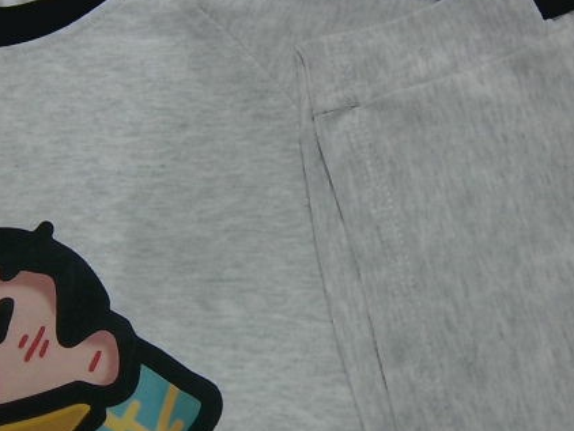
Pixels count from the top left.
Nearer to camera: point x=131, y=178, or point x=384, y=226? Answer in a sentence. Point x=384, y=226 sits closer.
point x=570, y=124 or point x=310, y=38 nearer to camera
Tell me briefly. Should be point x=570, y=124.
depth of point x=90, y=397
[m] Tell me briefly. About 0.260 m from the camera.
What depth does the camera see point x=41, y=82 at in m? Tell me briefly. About 0.300 m from the camera.
